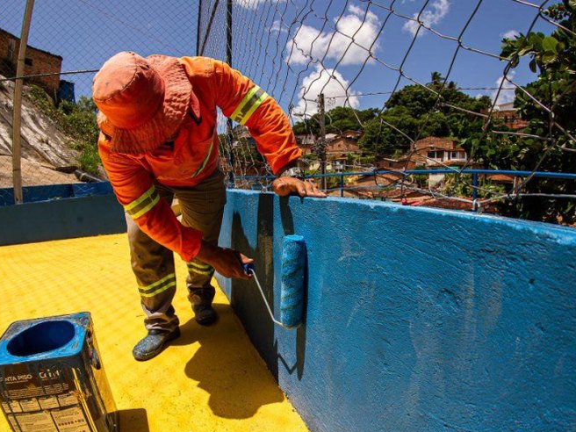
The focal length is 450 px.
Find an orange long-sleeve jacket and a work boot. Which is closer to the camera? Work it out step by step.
Orange long-sleeve jacket: pixel (196, 150), depth ~ 152.0 cm
Work boot: pixel (154, 343), depth ~ 177.8 cm
Compare the depths: 152.0 < 177.8
Closer to the camera: orange long-sleeve jacket
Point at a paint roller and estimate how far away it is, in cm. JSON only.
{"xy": [288, 282], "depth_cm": 124.2}
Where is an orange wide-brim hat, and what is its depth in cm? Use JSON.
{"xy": [140, 100], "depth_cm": 114.6}
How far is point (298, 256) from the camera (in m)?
1.228
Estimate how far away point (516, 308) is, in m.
0.708
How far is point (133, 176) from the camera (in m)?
1.481
